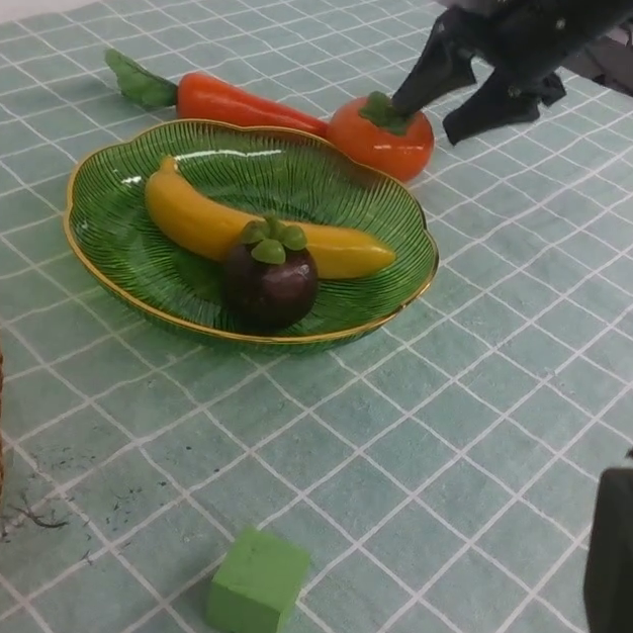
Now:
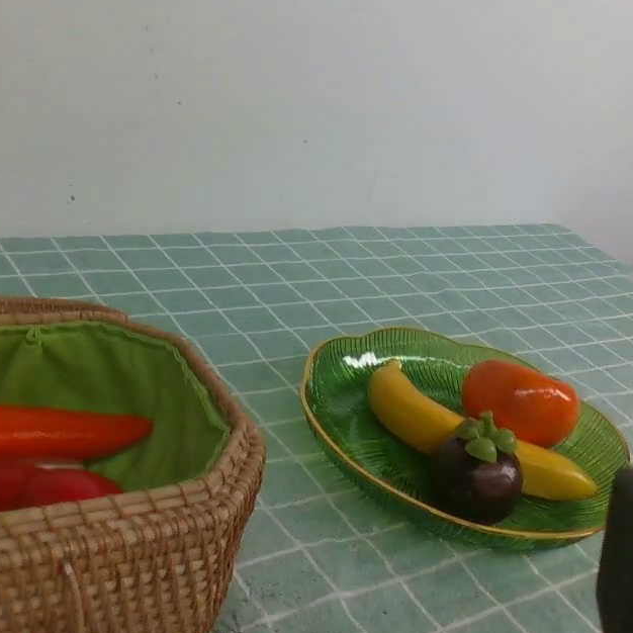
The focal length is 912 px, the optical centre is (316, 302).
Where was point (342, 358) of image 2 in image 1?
[112, 170]
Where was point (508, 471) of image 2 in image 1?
[299, 270]
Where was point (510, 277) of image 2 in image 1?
[297, 31]
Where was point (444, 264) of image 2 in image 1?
[224, 28]
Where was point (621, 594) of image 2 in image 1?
on the gripper
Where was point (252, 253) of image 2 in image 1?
out of view
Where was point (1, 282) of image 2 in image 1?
out of view
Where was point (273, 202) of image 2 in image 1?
out of view
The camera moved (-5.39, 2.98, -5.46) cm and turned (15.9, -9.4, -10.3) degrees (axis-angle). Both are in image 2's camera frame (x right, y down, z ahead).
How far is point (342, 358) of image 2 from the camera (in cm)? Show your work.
In image 1: (112, 170)
Lens distortion: small
Without the rotation = (112, 170) rotated by (-15.9, 9.4, 10.3) degrees = (269, 404)
Shift in x = 269 - 342 = -73 px
Pixels from centre = 269 - 316 = -47 px
Depth = (focal length * move right - pixels from centre * move ahead) / shift = (912 * (-5.39) - (-47) * (-5.46)) / (-73) = (-4915.68 - 256.62) / (-73) = -5172.3 / (-73) = 70.9 cm
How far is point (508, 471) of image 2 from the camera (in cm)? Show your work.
In image 1: (299, 270)
Lens distortion: small
Without the rotation = (299, 270) rotated by (-15.9, 9.4, 10.3) degrees = (434, 539)
Shift in x = 434 - 508 = -74 px
Pixels from centre = 434 - 316 = 118 px
Depth = (focal length * move right - pixels from centre * move ahead) / shift = (912 * (-5.39) - 118 * (-5.46)) / (-74) = (-4915.68 - (-644.28)) / (-74) = -4271.4 / (-74) = 57.7 cm
